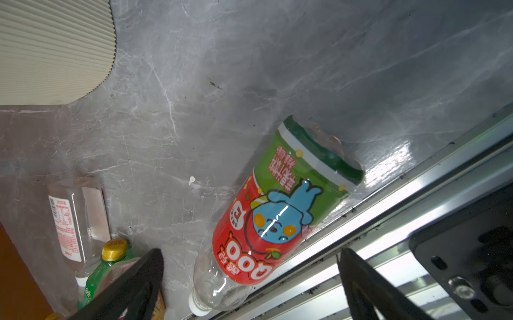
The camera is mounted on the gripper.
(1) In the left-right direction, how far is the green bottle from the fingers, in centimetres? Reply in plain English.
Solution: Taken left-right from the claw, the green bottle is located 19.2 centimeters left.
(2) how far ahead of the gripper tips is the green bottle along its axis
[centimetres] Reply in plain English.
Solution: The approach-axis offset between the TCP and the green bottle is 11.3 centimeters.
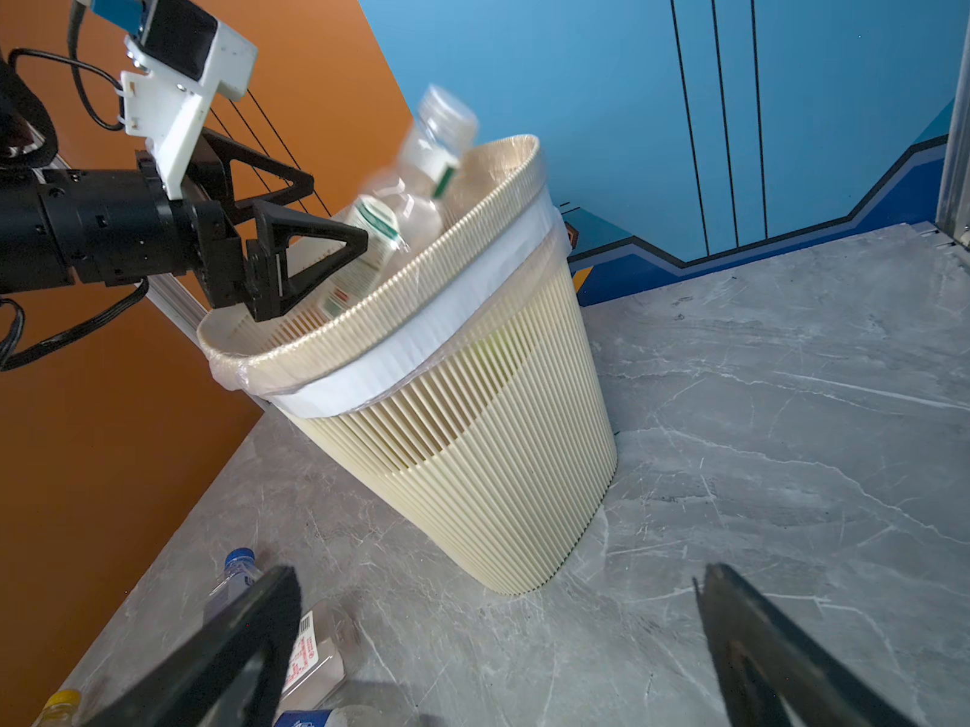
(3) In the left-right direction, how far is the cream slotted bin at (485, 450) from the fingers, in centimetres? Reply in plain English.
Solution: Taken left-right from the claw, the cream slotted bin is located 0.6 centimeters left.
(4) how far ahead of the gripper tips is the cream slotted bin along its axis
[centimetres] Reply in plain English.
Solution: The approach-axis offset between the TCP and the cream slotted bin is 15.1 centimeters.
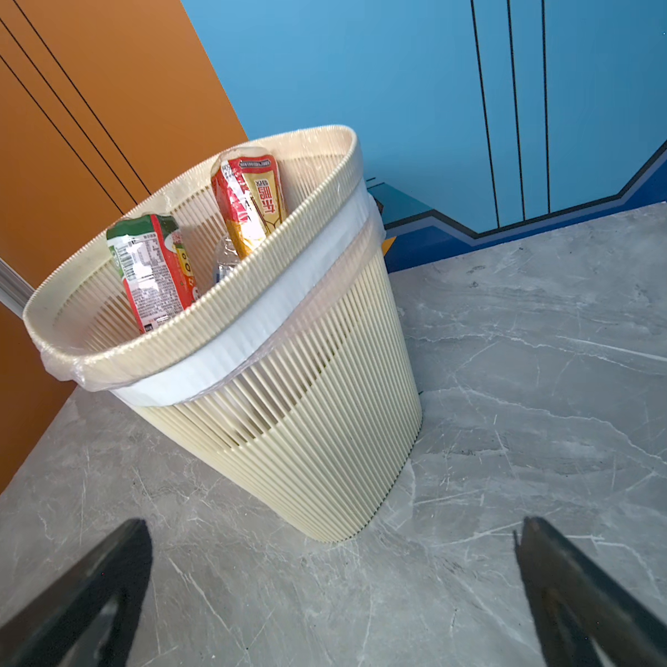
(5) In the left-right direction, how far is the bin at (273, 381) from the fingers, in centimetres? Reply in plain English.
Solution: Taken left-right from the claw, the bin is located 3.4 centimeters left.
(6) how far ahead of the gripper tips is the bin along its axis
[centimetres] Reply in plain English.
Solution: The approach-axis offset between the TCP and the bin is 13.0 centimeters.
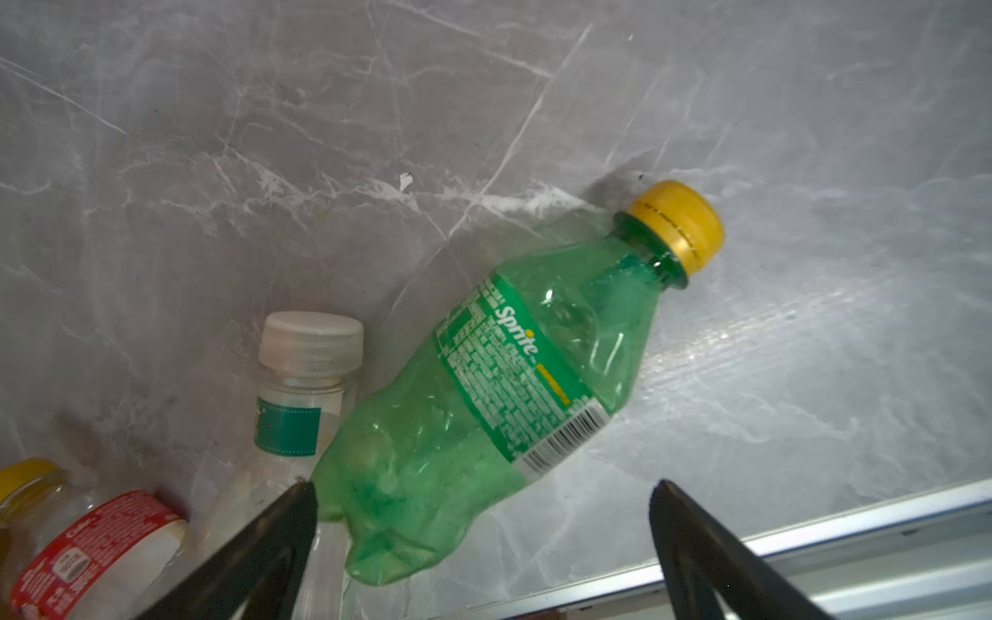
(7) In the left-right direction, how far is the green bottle from the fingers, in centimetres? Reply in plain English.
Solution: Taken left-right from the claw, the green bottle is located 1.1 centimeters right.
(8) how far ahead of the gripper tips is the green bottle along its axis
[centimetres] Reply in plain English.
Solution: The approach-axis offset between the TCP and the green bottle is 2.1 centimeters.
